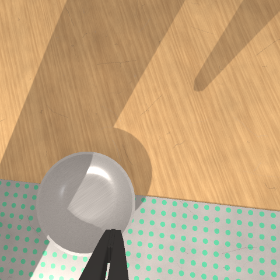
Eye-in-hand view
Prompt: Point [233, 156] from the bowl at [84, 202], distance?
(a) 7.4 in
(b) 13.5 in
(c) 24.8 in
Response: a

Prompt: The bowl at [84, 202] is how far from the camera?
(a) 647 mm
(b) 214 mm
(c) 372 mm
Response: b

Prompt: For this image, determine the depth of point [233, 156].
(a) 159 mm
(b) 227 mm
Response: b

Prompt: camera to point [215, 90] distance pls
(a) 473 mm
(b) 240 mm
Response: b

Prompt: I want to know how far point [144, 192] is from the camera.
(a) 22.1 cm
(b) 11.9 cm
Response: a

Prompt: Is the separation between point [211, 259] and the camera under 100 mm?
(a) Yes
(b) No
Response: b

